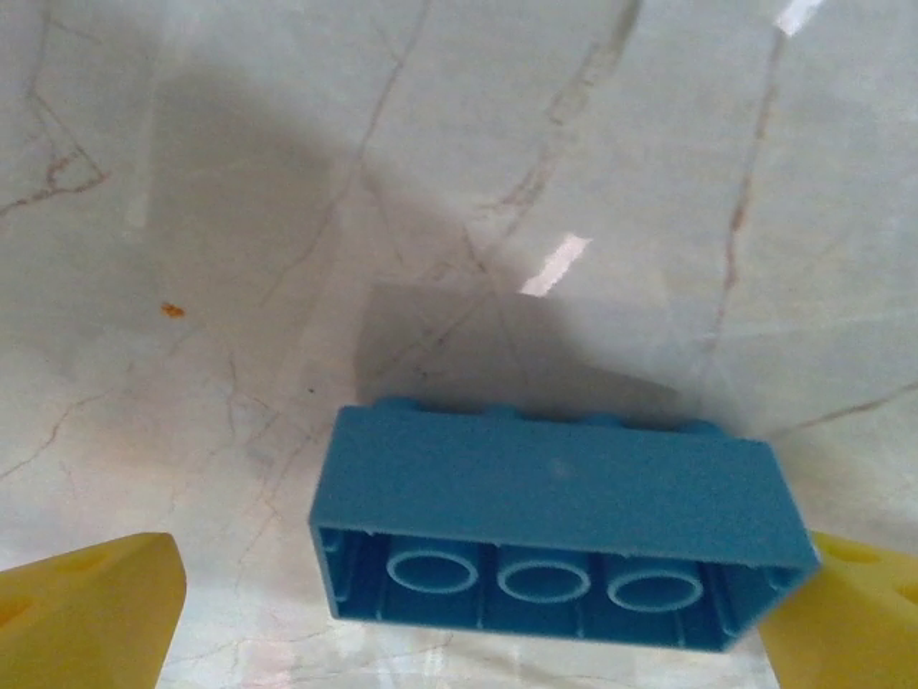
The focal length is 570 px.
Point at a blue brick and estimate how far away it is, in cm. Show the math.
Position in the image: (552, 503)
Opposite edges: (314, 503), (814, 547)
Apparent size = √((814 - 314)² + (547 - 503)²) = 502 px
Actual size ≈ 6.3 cm
Depth = focal length · actual size / apparent size = 570 · 6.3 / 502 = 7.2 cm
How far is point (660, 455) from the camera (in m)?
0.078
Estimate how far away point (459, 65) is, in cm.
5.4
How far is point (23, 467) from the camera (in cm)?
11.0
